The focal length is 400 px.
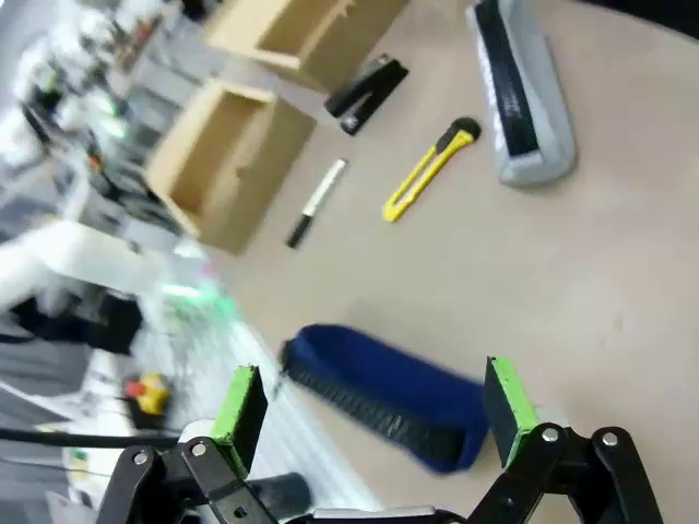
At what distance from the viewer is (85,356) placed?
2.991 m

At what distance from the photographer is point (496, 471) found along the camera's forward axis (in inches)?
12.06

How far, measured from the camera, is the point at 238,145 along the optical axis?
69.5cm

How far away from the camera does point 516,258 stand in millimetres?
347

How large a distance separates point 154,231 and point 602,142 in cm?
256.8

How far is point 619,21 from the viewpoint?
0.309 metres

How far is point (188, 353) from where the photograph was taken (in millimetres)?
870

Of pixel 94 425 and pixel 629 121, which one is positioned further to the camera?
pixel 94 425

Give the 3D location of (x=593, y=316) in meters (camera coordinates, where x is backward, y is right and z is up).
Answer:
(-0.292, 0.206, -0.038)

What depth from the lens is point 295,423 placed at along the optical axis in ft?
2.106

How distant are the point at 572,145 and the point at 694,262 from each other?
0.152m

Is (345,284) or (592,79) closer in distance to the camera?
(592,79)

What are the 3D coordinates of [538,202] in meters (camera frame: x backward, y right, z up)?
(-0.344, 0.179, 0.065)

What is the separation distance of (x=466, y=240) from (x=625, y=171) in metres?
0.173

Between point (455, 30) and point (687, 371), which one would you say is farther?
point (455, 30)

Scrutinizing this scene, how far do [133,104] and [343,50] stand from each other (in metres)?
1.948

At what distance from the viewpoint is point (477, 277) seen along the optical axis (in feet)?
1.200

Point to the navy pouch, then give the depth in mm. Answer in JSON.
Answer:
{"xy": [382, 393], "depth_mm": 319}
